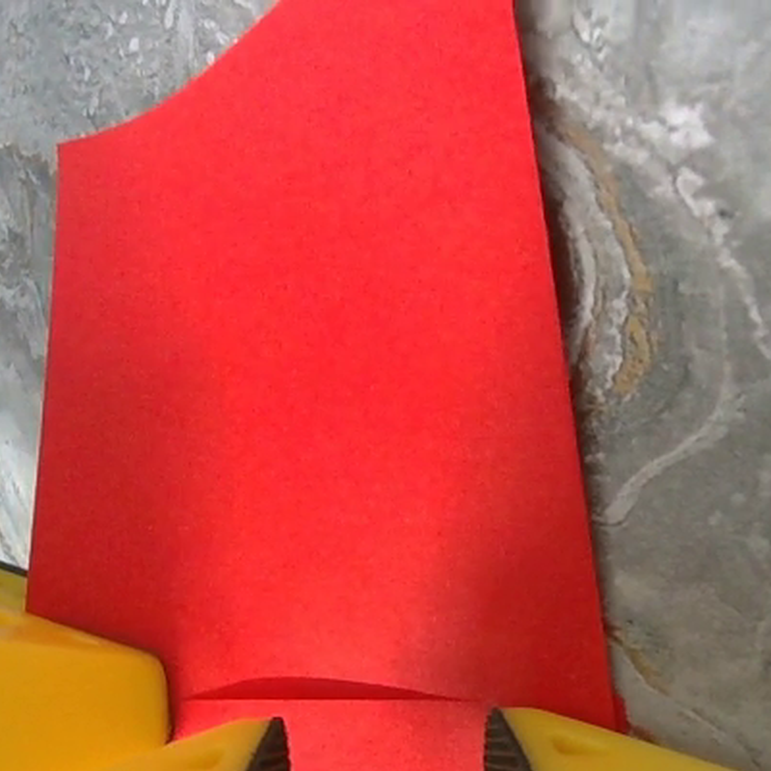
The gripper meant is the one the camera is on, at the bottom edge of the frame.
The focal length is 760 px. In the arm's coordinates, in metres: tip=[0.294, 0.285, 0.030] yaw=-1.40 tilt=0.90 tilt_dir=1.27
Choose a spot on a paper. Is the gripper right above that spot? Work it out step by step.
Paper: pixel (299, 386)
Where the gripper would land: (423, 732)
Offset right in the picture ≈ -0.019 m
Offset up in the picture ≈ 0.045 m
Picture right, in the arm's axes = (cos(yaw), sin(yaw)) = (cos(-1.40), sin(-1.40)) = (0.170, -0.985)
Picture up, in the arm's axes = (-sin(yaw), cos(yaw)) = (0.985, 0.170)
Move = offset right × picture right + offset up × picture up = -0.019 × (0.170, -0.985) + 0.045 × (0.985, 0.170) = (0.041, 0.026) m
Goal = tip + move = (0.294, 0.285) + (0.041, 0.026) = (0.335, 0.311) m
Length of the move = √(0.041² + 0.026²) = 0.049 m
Lined up (within 0.02 m)? 0.049 ≥ 0.02, so no
